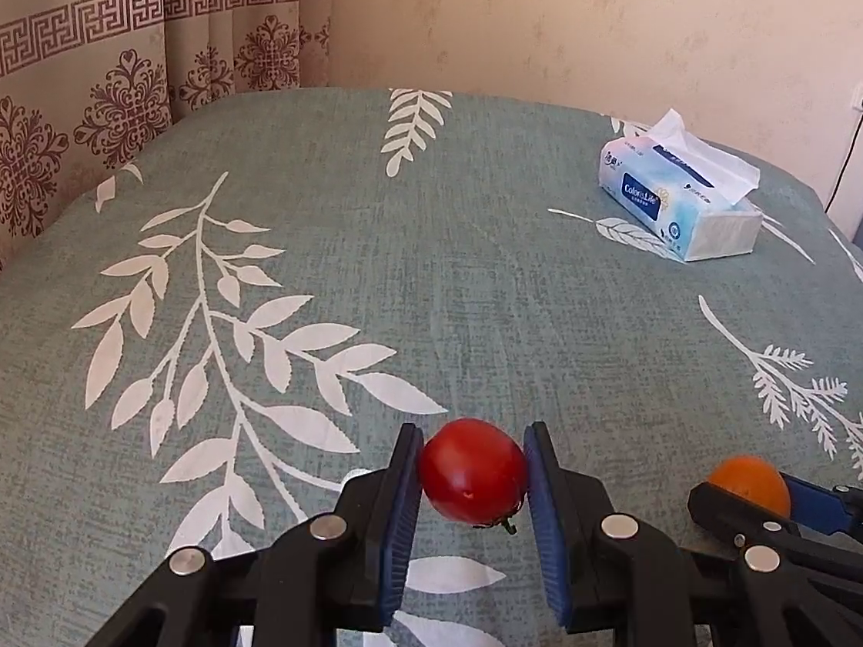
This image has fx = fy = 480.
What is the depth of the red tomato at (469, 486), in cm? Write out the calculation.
Actual span ≈ 2.6 cm
Edges: (460, 522), (488, 422)
Apparent span = √((488 − 460)² + (522 − 422)²) = 104 px
Depth = focal length × actual span / apparent span = 480 × 2.6 / 104 = 12.0 cm
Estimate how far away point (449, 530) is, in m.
0.167
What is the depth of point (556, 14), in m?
0.917
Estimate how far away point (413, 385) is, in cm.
21.8
